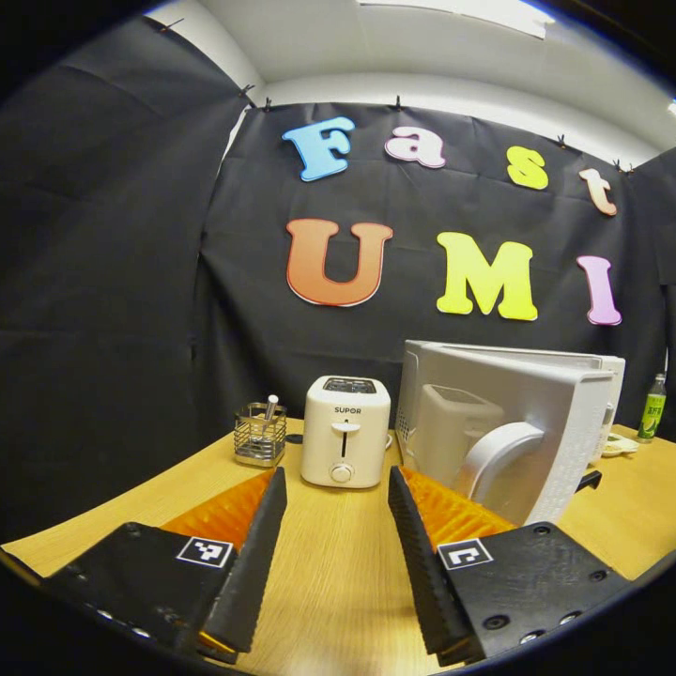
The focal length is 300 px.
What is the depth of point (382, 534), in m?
0.274
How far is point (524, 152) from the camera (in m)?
0.811
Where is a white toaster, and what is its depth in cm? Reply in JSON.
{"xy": [345, 435], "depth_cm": 37.8}
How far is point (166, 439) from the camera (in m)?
0.663
